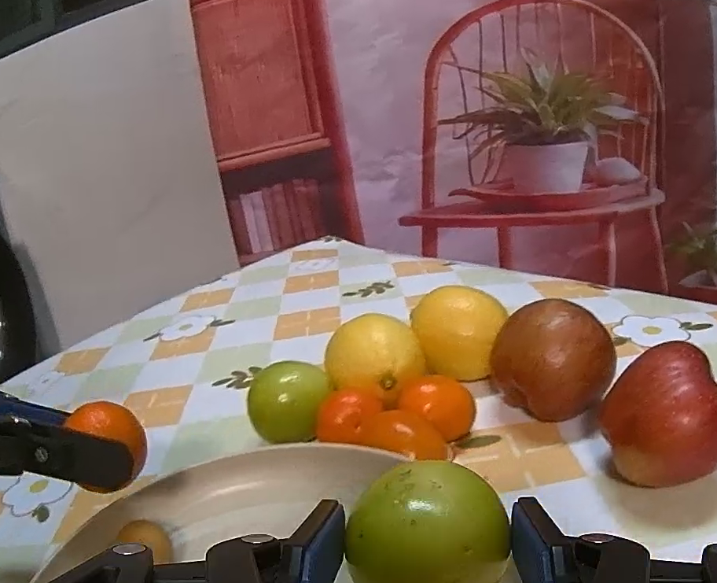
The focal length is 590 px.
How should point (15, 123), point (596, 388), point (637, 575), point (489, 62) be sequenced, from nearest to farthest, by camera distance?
point (637, 575)
point (596, 388)
point (489, 62)
point (15, 123)

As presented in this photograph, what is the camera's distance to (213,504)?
255 mm

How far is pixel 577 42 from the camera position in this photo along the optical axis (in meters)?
0.848

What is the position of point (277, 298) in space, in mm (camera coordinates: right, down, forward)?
(-78, 6, 563)

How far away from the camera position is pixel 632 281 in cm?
97.8

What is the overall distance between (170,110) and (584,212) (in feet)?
2.833

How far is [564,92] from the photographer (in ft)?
2.878

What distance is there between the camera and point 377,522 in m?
0.128

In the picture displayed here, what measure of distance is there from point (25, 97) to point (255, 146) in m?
0.715

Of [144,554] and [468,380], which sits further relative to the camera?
[468,380]

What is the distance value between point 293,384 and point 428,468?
176mm

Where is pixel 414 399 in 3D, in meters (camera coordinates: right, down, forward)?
(0.028, 0.053, 0.286)

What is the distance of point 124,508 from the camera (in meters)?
0.242

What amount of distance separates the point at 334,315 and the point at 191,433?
0.179 m

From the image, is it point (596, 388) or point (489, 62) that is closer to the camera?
point (596, 388)

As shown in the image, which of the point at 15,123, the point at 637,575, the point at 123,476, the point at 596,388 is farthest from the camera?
the point at 15,123

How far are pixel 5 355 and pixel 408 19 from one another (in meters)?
1.063

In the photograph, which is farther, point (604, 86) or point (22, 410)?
point (604, 86)

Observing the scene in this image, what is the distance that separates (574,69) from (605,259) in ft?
1.102

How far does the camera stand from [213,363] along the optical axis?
44.3 centimetres

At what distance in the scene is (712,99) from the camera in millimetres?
863

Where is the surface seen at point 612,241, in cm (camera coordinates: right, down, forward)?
(43.6, -9.6, 95.5)

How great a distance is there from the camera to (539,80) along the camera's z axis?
0.873m
